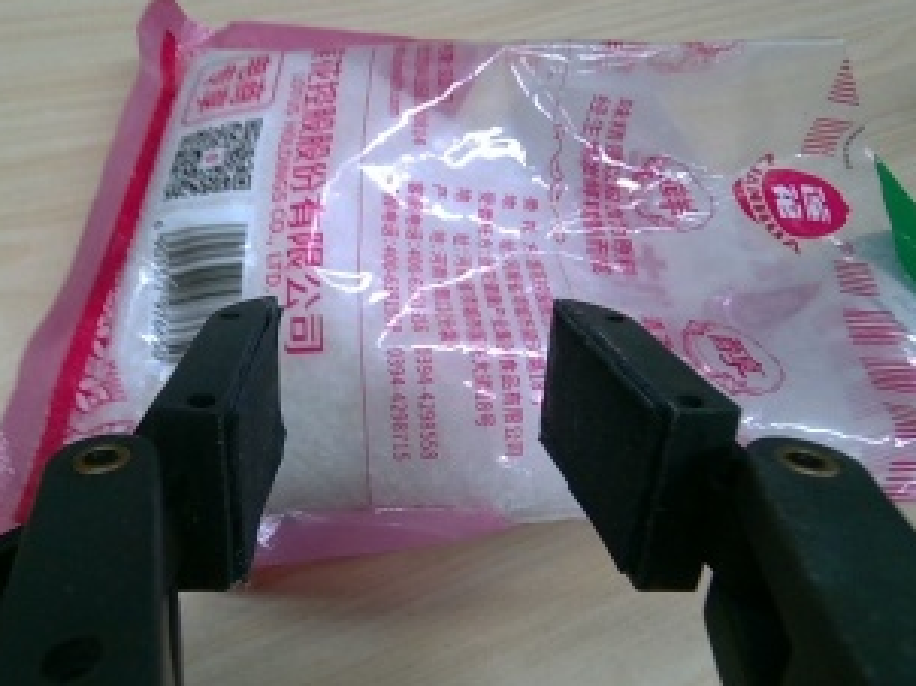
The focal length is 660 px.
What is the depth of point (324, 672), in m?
0.126
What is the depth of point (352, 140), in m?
0.139
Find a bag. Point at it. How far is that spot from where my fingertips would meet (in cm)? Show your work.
Where the fingertips would meet: pixel (430, 365), depth ≈ 11.2 cm
Bag: pixel (518, 185), depth ≈ 14.2 cm
Forward = object depth - fingertip depth = 14.2 - 11.2 = 3.0 cm
Right of the fingertips ≈ 2.2 cm
Down from the fingertips ≈ -3.8 cm
Straight-line distance = sqrt(forward^2 + right^2 + down^2) = sqrt(3.0^2 + 2.2^2 + (-3.8)^2) = 5.3 cm
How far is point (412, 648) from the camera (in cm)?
13.0
